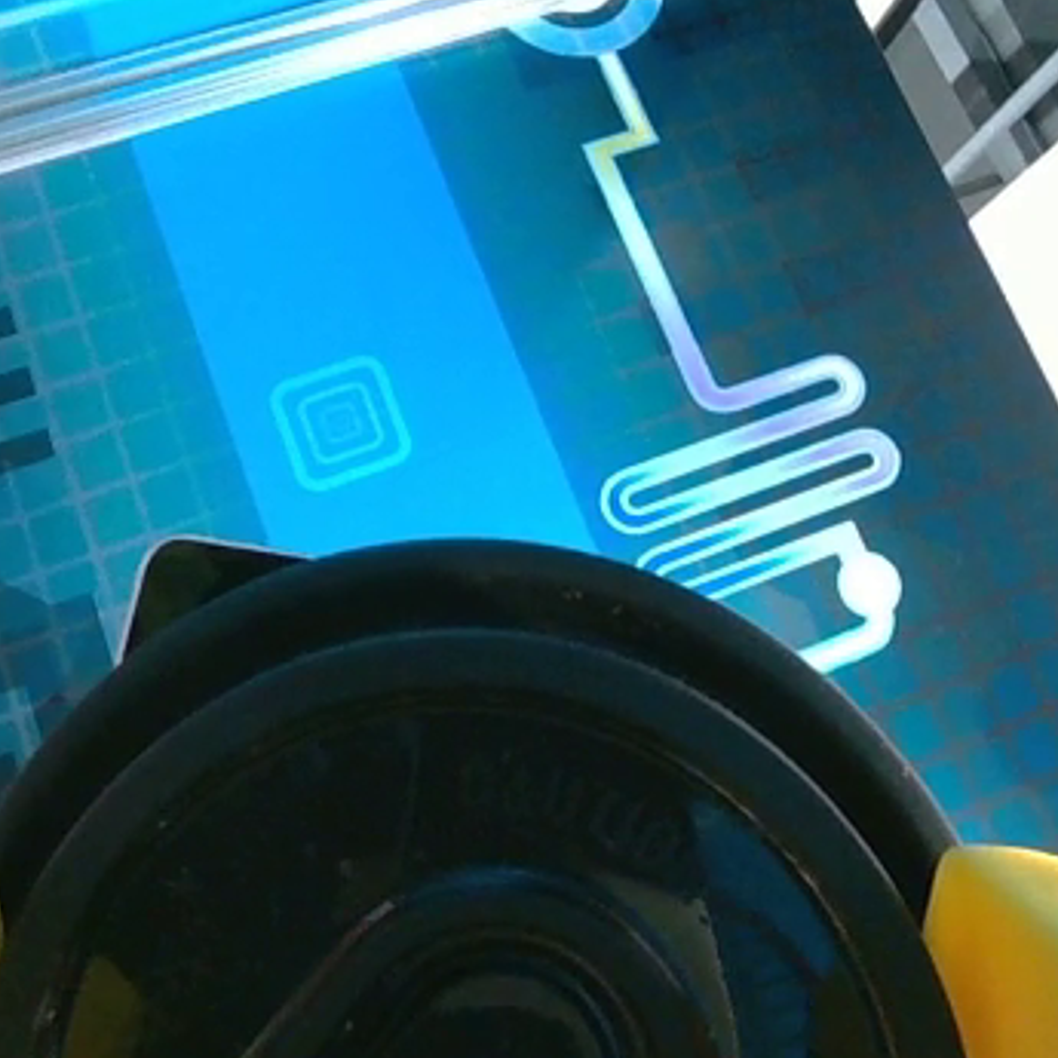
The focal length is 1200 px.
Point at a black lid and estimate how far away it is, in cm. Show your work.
Position in the image: (446, 903)
Edge pixels: (0, 874), (895, 871)
Span in pixels = √((895 − 0)² + (874 − 871)²) = 895 px
Real span ≈ 6.7 cm
Distance from the camera = focal length × real span / span in pixels = 1200 × 6.7 / 895 = 9.0 cm
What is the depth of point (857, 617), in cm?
75.6
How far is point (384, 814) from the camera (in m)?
0.086
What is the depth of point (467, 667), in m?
0.088
